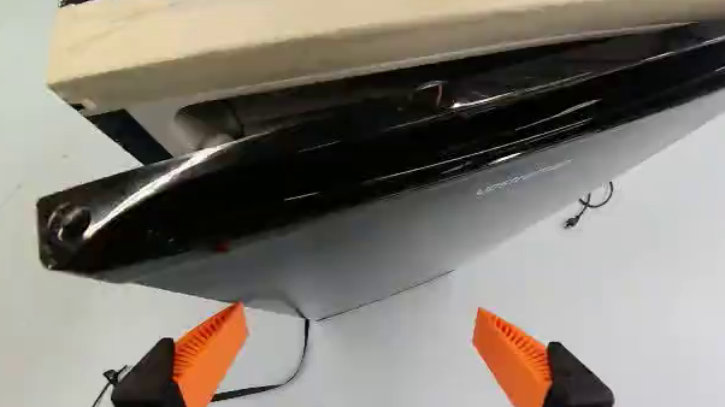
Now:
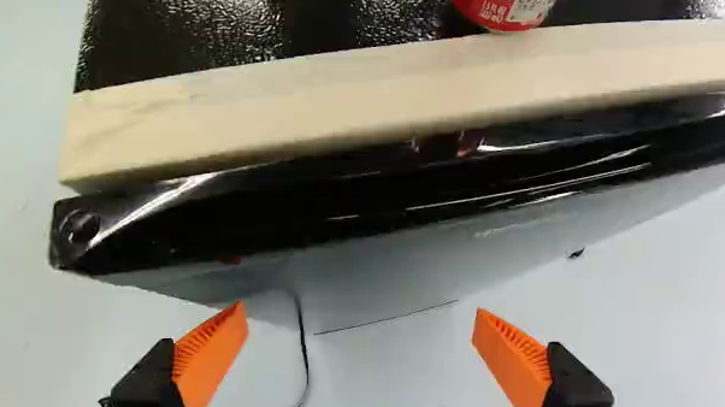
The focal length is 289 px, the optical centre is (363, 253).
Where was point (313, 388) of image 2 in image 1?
[311, 357]
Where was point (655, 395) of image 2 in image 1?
[648, 366]
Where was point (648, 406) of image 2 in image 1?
[640, 377]
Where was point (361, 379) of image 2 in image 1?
[358, 350]
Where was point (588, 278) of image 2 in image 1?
[584, 253]
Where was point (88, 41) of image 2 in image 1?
out of view
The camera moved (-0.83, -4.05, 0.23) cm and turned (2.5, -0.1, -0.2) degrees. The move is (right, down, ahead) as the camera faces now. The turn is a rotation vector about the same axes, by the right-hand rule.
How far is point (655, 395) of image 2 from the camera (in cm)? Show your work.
Same point in image 1: (648, 366)
Lens distortion: too large to triangulate
Depth ≈ 87.8 cm
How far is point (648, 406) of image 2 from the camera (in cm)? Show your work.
Same point in image 1: (640, 377)
Lens distortion: too large to triangulate
Depth ≈ 86.8 cm
